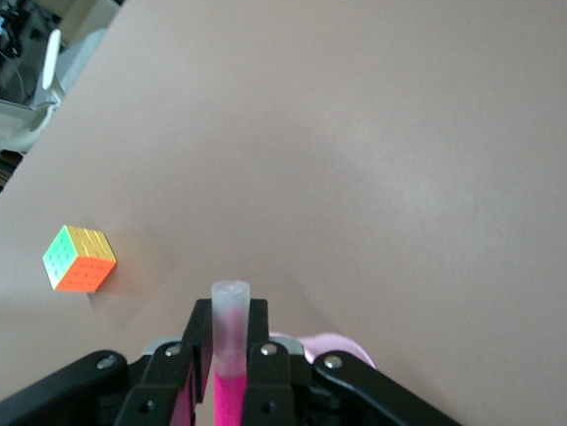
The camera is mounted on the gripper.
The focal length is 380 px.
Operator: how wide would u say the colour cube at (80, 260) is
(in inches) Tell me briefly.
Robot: Edge to edge, the colour cube at (80, 260) spans 3.8 in.
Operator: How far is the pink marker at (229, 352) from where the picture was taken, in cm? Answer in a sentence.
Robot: Seen from the camera, the pink marker at (229, 352) lies at a depth of 14.6 cm.
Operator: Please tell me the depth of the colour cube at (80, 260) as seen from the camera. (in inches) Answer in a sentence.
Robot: The colour cube at (80, 260) lies at roughly 18.6 in from the camera.
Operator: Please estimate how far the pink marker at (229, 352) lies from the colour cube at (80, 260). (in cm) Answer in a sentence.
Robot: The straight-line distance between the pink marker at (229, 352) and the colour cube at (80, 260) is 38.8 cm.
